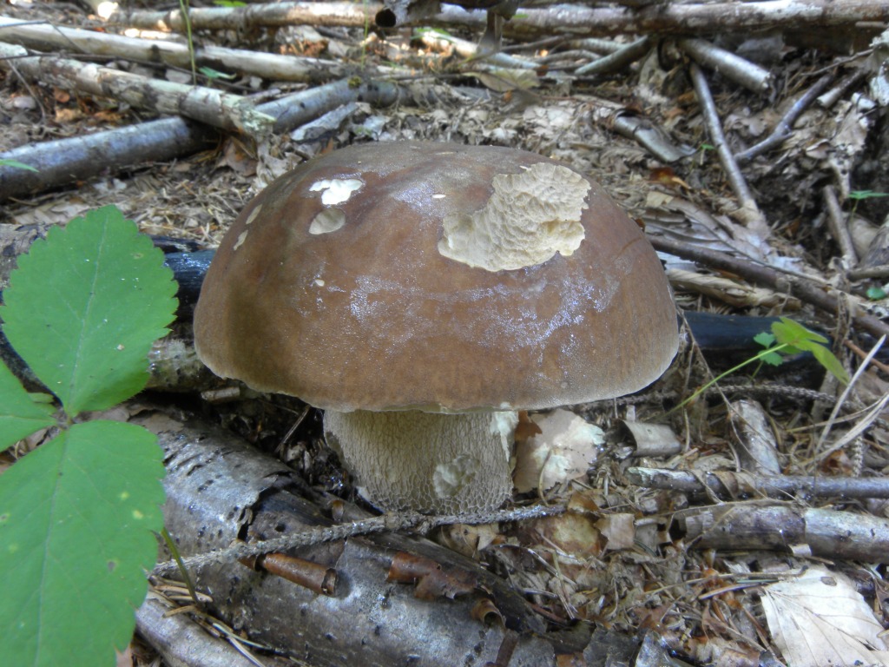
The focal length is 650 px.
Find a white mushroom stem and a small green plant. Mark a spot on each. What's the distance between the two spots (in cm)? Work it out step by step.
White mushroom stem: pixel (426, 458), depth ≈ 19.3 cm
Small green plant: pixel (783, 347), depth ≈ 23.5 cm
Gap across the image ≈ 13.2 cm
Depth gap = 23.5 - 19.3 = 4.2 cm
Distance = √(gap across the image² + depth gap²) = √(13.2² + 4.2²) = 13.9 cm
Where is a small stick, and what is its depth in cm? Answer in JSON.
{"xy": [355, 530], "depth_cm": 16.5}
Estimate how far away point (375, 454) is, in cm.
19.5
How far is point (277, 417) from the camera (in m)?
0.229
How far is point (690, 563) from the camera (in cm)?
19.5
